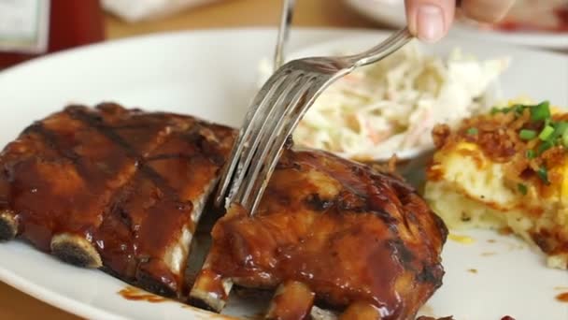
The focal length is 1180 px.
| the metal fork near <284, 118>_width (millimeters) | 22 |
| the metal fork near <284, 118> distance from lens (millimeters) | 523 |
